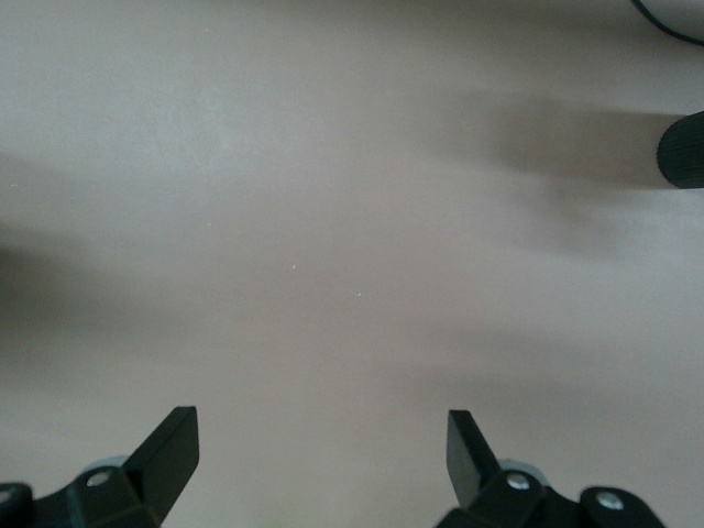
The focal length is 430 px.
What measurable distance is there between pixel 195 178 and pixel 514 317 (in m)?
0.483

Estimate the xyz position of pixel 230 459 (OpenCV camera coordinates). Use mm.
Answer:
(-186, 290, 634)

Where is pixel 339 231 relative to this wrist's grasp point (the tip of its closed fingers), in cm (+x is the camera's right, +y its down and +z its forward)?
(-1.0, -10.7, 42.4)

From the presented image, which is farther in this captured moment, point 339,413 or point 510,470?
point 339,413

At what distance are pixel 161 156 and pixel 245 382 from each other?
1.112ft

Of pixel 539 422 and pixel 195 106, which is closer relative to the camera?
pixel 195 106

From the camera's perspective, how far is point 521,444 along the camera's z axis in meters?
0.619

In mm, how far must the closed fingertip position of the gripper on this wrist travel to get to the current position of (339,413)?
483

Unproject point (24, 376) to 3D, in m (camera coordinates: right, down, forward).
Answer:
(-0.490, 0.165, 0.626)

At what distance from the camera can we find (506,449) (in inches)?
24.44

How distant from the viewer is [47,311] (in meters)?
0.612

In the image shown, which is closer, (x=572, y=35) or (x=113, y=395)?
(x=572, y=35)

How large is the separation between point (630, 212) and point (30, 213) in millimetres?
834

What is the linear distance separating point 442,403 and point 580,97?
0.458 m

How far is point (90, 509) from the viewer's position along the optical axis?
3.77 inches

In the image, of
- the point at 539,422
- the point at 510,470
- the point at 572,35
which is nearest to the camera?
the point at 510,470

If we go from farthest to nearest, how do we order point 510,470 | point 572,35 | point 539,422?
point 539,422 → point 572,35 → point 510,470

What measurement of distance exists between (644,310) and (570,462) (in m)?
0.245

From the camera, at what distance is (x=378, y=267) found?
1.943 feet

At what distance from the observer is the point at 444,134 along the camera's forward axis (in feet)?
1.863

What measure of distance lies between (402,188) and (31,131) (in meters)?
0.515

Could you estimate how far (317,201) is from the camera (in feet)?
1.914

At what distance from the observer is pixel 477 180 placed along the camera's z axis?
1.884 ft

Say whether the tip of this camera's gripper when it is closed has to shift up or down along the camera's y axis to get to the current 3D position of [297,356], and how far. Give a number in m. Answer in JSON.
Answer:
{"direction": "down", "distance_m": 0.071}

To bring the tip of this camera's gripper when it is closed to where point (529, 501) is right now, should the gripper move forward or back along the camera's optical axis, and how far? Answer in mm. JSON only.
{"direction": "back", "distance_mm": 66}

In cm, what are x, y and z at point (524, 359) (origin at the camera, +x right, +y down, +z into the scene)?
(24.1, 13.3, 60.3)

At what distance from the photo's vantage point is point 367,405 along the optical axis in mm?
618
